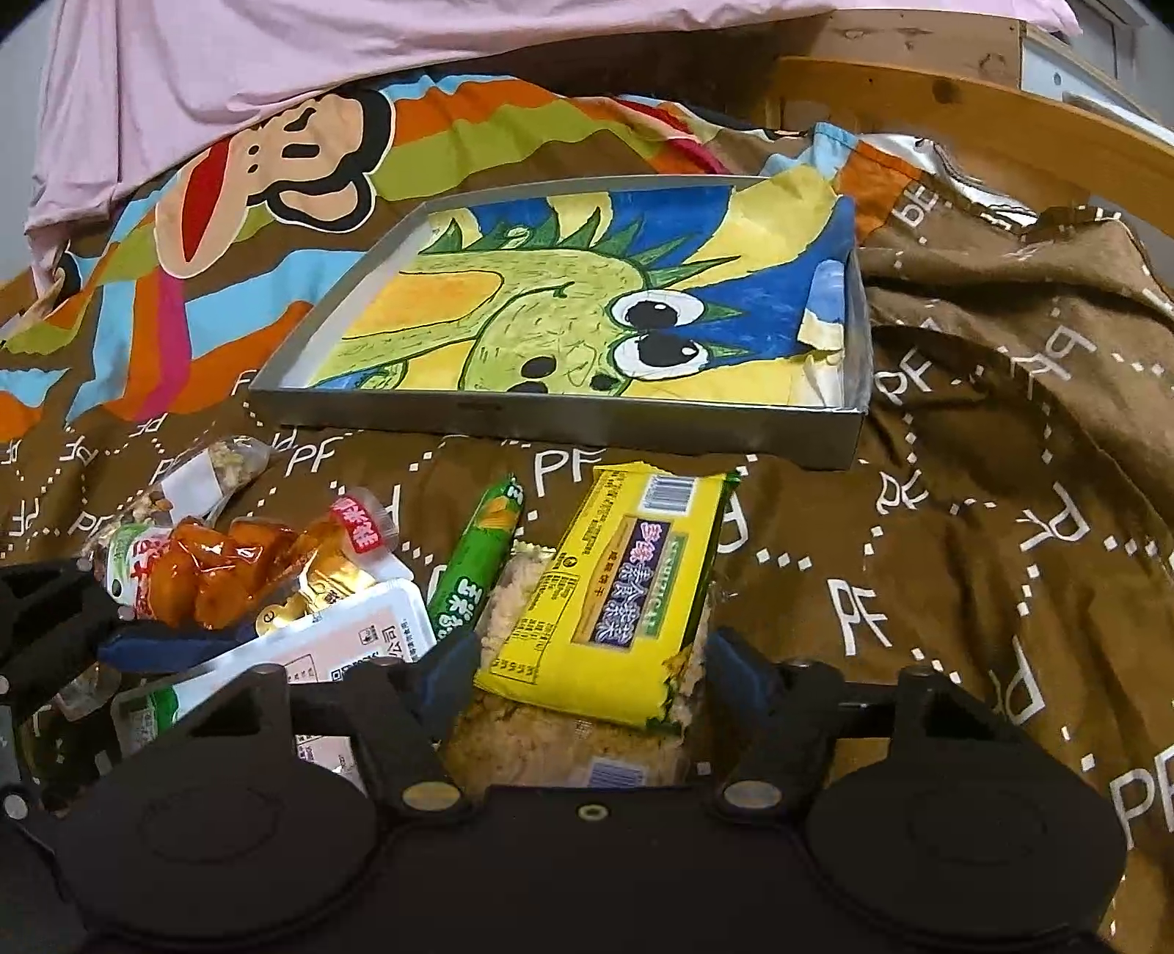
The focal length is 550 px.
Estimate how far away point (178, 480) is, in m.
0.236
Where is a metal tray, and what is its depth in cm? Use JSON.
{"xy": [817, 439], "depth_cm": 20.3}
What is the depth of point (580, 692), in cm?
13.9
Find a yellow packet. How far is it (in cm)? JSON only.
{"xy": [596, 641], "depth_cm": 14.9}
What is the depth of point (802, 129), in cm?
49.4
